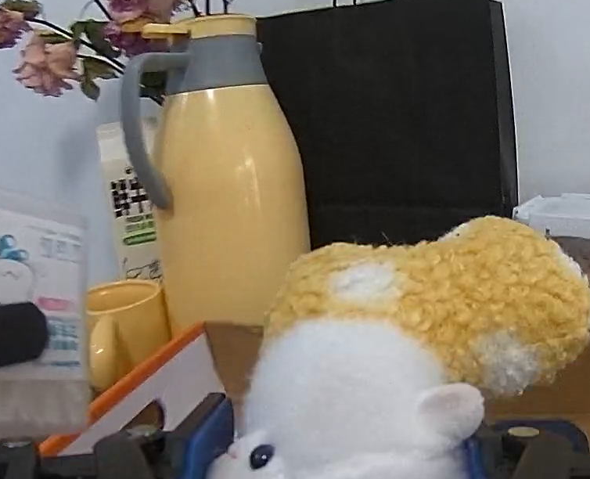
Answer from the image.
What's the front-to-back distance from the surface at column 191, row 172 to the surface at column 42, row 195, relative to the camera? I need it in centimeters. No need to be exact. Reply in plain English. The range offset of the surface at column 42, row 195 beyond the surface at column 191, row 172 is 48cm.
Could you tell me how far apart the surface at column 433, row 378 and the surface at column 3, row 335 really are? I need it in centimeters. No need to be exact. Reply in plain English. The direct distance between the surface at column 433, row 378 and the surface at column 3, row 335 works out to 10cm.
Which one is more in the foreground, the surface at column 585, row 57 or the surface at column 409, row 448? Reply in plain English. In the comparison between the surface at column 585, row 57 and the surface at column 409, row 448, the closer to the camera is the surface at column 409, row 448.
